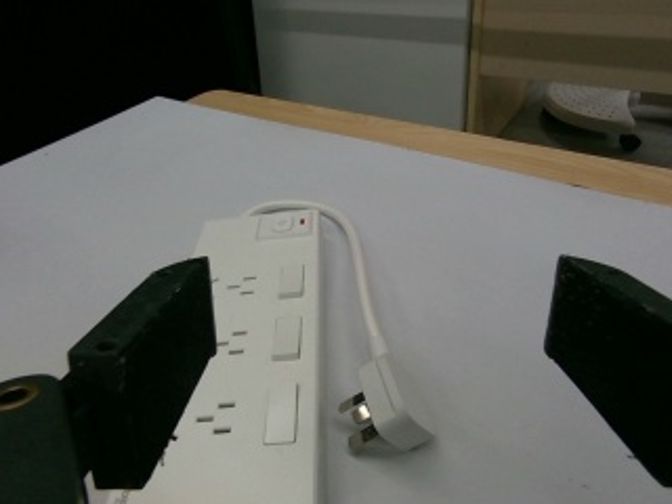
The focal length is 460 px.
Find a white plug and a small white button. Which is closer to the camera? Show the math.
White plug: pixel (389, 414), depth ≈ 19.0 cm
Small white button: pixel (284, 391), depth ≈ 21.2 cm
Comparison: 19.0 < 21.2
Closer to the camera: white plug
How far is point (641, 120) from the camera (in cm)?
173.3
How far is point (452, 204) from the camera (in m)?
0.362
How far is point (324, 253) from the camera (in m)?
0.322
